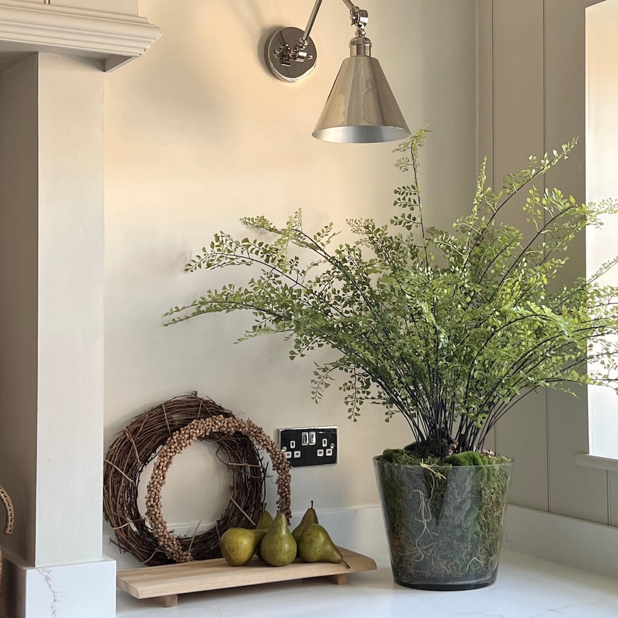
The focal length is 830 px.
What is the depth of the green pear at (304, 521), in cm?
159.3
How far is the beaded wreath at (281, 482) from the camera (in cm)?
155.9
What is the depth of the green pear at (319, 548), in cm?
152.7
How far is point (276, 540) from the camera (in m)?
1.494
